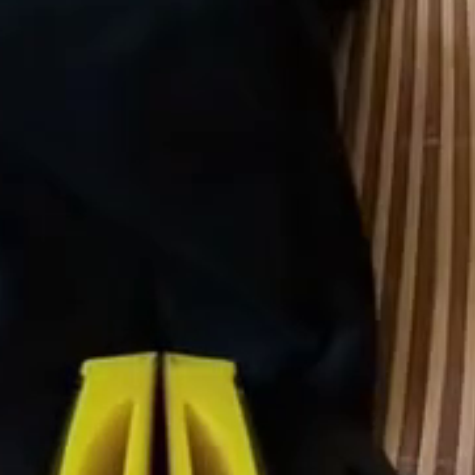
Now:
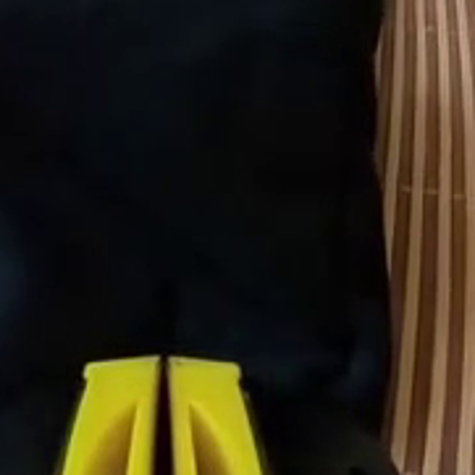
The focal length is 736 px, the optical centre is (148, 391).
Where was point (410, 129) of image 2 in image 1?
[410, 76]
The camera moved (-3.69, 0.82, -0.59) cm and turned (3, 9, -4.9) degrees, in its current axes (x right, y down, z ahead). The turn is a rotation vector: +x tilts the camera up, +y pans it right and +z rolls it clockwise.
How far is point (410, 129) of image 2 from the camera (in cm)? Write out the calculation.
In image 1: (410, 76)
Lens distortion: too large to triangulate
Depth ≈ 25.7 cm
